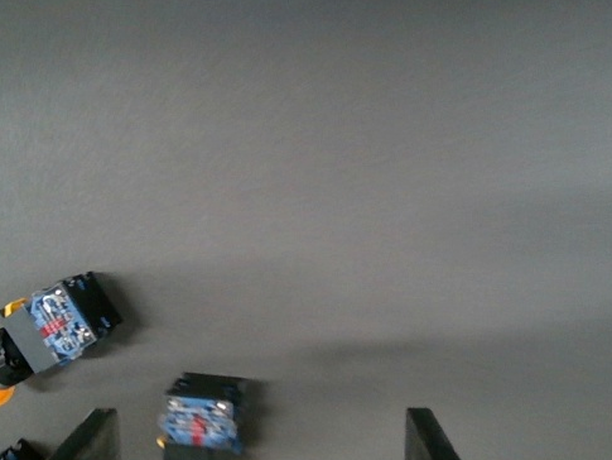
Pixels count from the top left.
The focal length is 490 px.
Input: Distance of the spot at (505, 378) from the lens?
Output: 244 mm from the camera.
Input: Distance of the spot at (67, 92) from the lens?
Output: 241 mm from the camera.
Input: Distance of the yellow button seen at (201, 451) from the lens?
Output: 228 mm from the camera.
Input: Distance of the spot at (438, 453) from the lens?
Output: 119 mm from the camera.
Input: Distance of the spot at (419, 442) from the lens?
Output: 129 mm from the camera.
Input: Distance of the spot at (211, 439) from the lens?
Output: 227 mm from the camera.
